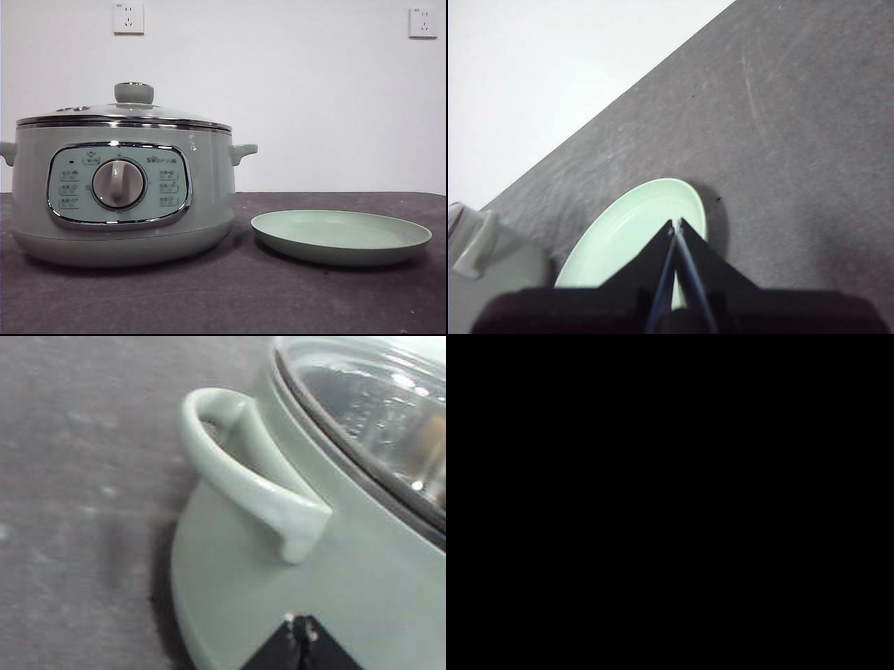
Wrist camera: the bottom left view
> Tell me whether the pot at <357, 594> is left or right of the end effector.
Right, no doubt.
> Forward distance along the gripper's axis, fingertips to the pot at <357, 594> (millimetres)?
57 millimetres in the pointing direction.
